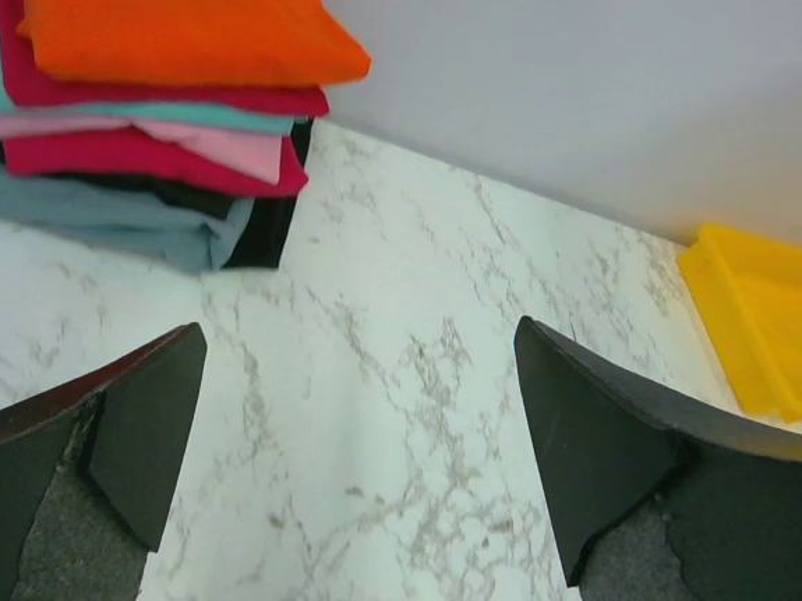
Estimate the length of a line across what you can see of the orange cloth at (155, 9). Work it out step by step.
Actual size ≈ 20.1 cm
Edges: (25, 9), (324, 9)
Size in the image = 324 - 25 = 299 px
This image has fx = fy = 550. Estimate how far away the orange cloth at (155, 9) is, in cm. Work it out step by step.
Distance from the camera = focal length × actual size / size in the image = 550 × 20.1 / 299 = 37.0 cm
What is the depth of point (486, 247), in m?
0.606
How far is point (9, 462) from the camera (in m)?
0.068
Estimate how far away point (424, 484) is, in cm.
42.9
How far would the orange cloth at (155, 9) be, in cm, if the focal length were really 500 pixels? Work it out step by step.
Distance from the camera = focal length × actual size / size in the image = 500 × 20.1 / 299 = 33.6 cm
